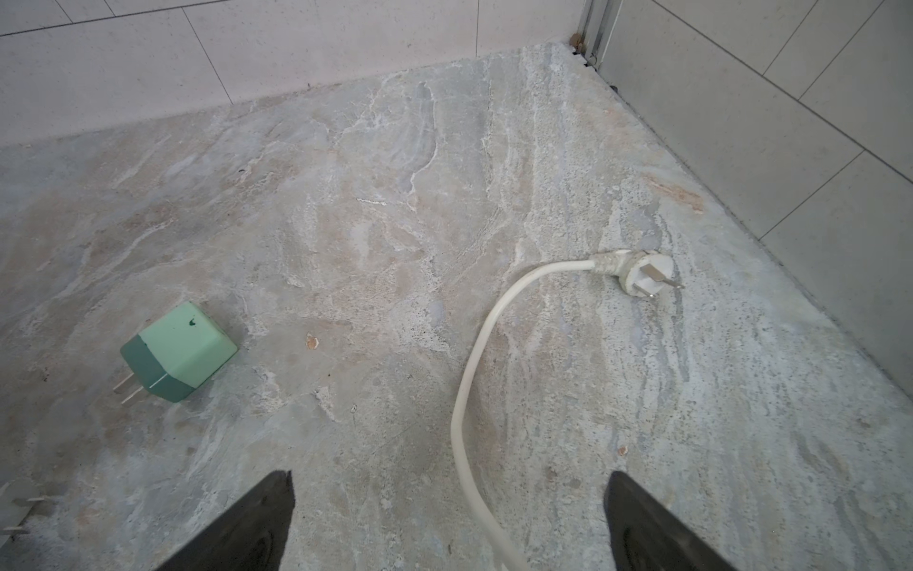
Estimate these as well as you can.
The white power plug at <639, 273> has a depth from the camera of 214 millimeters.
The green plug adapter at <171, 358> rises 27 millimeters from the countertop.
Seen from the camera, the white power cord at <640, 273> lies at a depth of 215 millimeters.
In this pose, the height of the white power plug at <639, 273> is 30 millimeters.
